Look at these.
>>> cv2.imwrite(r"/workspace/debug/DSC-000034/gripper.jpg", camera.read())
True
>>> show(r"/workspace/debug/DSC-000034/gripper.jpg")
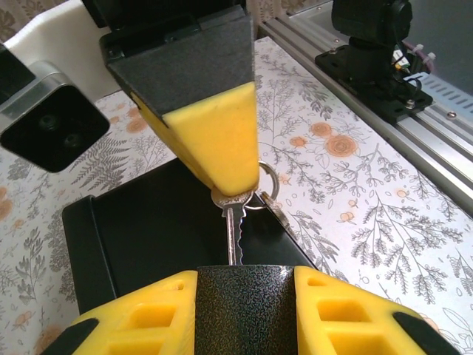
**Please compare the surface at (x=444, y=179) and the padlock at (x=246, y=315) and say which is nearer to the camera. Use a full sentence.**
When the surface at (x=444, y=179) and the padlock at (x=246, y=315) are compared by distance to the camera, the closer is the padlock at (x=246, y=315).

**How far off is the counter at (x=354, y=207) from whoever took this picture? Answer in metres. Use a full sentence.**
The distance from the camera to the counter at (x=354, y=207) comes out to 0.316 metres.

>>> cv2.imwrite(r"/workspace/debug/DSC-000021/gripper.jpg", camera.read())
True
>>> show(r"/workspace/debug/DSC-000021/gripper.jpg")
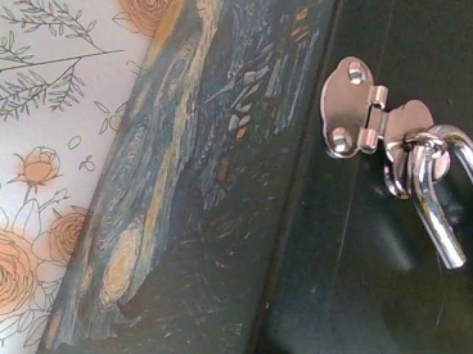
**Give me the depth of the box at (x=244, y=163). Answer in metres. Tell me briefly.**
The depth of the box at (x=244, y=163) is 0.115 metres.

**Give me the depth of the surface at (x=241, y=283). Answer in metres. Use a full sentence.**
The distance from the camera to the surface at (x=241, y=283) is 0.096 metres.

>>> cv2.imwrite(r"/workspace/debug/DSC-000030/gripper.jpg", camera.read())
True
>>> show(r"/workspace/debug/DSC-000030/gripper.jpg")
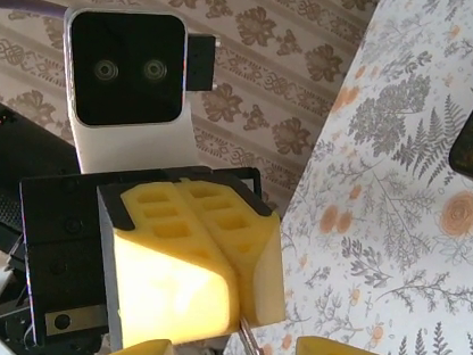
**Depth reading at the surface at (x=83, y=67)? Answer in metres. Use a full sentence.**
As far as I can tell, the surface at (x=83, y=67) is 0.156 metres from the camera.

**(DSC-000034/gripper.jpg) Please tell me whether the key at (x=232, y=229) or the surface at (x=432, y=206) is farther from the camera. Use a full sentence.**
Comparing the surface at (x=432, y=206) and the key at (x=232, y=229), the more distant object is the surface at (x=432, y=206).

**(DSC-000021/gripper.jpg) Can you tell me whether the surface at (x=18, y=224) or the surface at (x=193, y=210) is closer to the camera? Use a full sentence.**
Of the surface at (x=18, y=224) and the surface at (x=193, y=210), the one in front from the camera's view is the surface at (x=193, y=210).

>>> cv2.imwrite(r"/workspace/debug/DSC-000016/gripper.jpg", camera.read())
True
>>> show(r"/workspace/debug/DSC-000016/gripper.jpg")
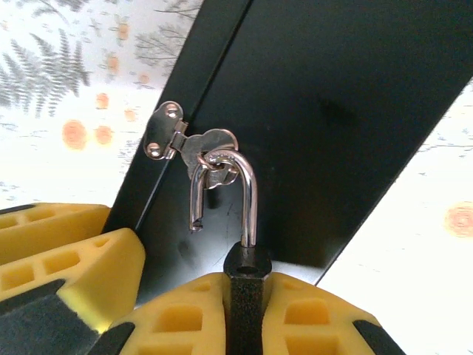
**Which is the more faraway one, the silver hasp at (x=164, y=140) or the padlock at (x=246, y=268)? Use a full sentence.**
Ranking the silver hasp at (x=164, y=140) and the padlock at (x=246, y=268) by depth, the farther comes out as the silver hasp.

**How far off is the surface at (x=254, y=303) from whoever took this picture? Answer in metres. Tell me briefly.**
The depth at the surface at (x=254, y=303) is 0.071 metres.

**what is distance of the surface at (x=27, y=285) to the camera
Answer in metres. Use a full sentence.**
The surface at (x=27, y=285) has a depth from the camera of 0.081 metres.

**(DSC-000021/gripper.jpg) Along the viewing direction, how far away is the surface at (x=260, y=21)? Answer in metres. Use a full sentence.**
The surface at (x=260, y=21) lies at roughly 0.141 metres from the camera.

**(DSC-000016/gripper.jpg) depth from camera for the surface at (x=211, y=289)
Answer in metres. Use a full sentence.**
The surface at (x=211, y=289) appears at a camera distance of 0.079 metres.

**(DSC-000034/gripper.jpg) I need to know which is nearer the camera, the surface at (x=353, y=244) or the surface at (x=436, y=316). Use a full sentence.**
Looking at the surface at (x=353, y=244) and the surface at (x=436, y=316), what sits nearer the lens is the surface at (x=436, y=316).

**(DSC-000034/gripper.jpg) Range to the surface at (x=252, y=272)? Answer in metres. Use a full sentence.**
The estimated depth of the surface at (x=252, y=272) from the camera is 0.087 metres.

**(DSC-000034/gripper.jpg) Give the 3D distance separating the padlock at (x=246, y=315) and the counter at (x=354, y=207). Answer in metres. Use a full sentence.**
The segment joining the padlock at (x=246, y=315) and the counter at (x=354, y=207) has a length of 0.267 metres.

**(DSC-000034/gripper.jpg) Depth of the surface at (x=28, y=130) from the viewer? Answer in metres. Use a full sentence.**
As far as I can tell, the surface at (x=28, y=130) is 0.127 metres from the camera.

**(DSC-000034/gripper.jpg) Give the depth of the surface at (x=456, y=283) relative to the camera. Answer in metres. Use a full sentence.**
The distance between the lens and the surface at (x=456, y=283) is 0.251 metres.

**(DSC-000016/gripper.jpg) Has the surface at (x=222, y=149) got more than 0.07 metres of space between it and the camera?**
Yes.

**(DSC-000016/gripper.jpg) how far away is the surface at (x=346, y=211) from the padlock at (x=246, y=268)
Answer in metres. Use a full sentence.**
The padlock at (x=246, y=268) and the surface at (x=346, y=211) are 0.044 metres apart.

